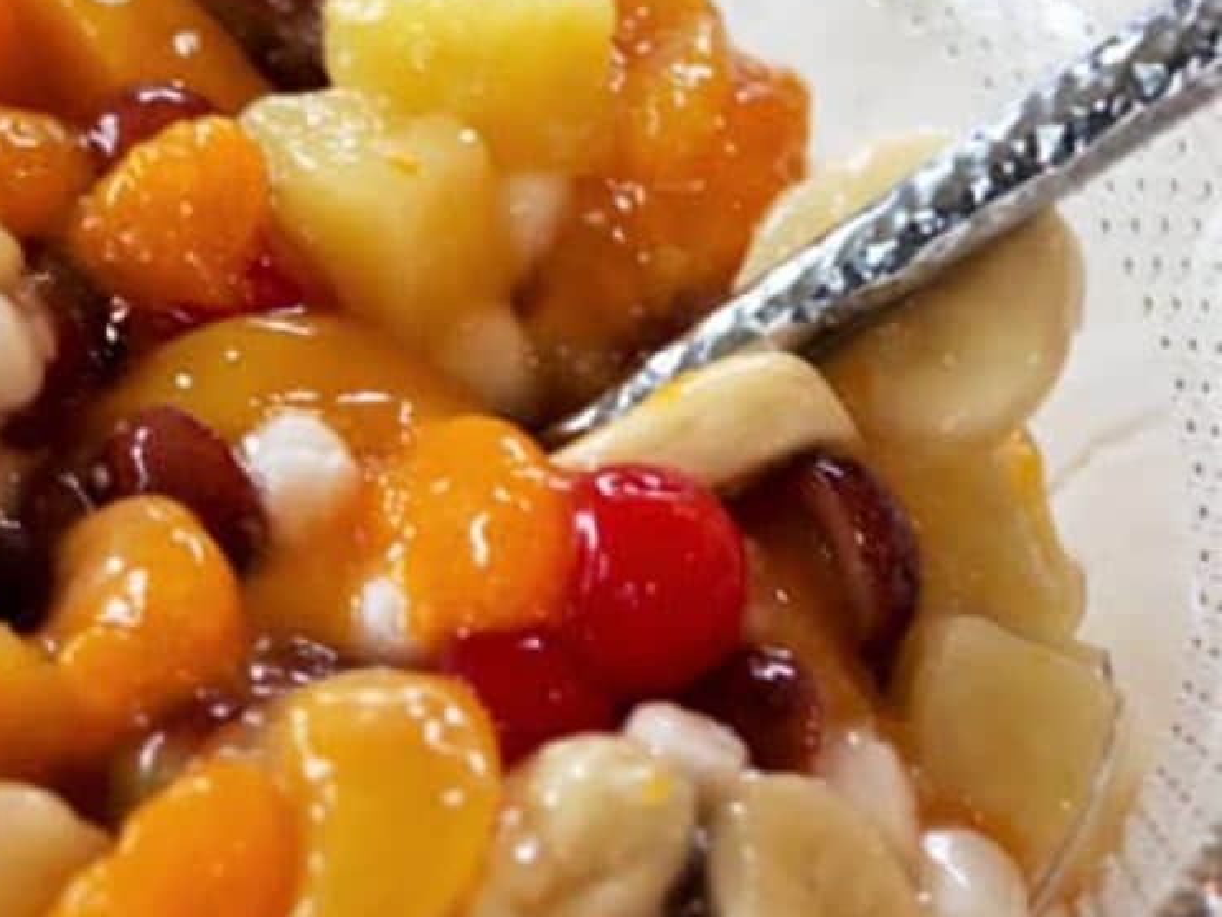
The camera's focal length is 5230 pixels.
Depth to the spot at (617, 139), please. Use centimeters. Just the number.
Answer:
46.4
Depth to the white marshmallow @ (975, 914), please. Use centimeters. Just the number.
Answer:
41.3
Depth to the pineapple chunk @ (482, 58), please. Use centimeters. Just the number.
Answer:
45.3
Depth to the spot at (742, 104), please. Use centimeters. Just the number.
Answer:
47.2
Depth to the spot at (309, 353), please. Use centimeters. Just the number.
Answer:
43.8
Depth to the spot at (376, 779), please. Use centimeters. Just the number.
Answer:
39.4
